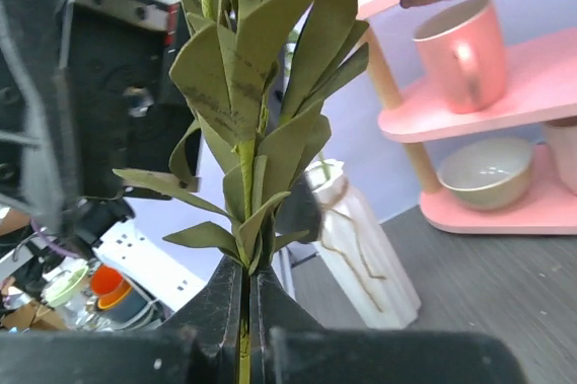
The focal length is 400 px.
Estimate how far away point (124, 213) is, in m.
0.543
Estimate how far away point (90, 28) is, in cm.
18.2
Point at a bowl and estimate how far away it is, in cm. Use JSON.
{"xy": [488, 174], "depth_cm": 56.2}
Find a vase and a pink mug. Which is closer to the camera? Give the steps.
Vase: at (355, 248), depth ≈ 44.7 cm
Pink mug: at (460, 46), depth ≈ 39.4 cm
Comparison: 39.4 < 44.7
Answer: pink mug
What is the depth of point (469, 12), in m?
0.420
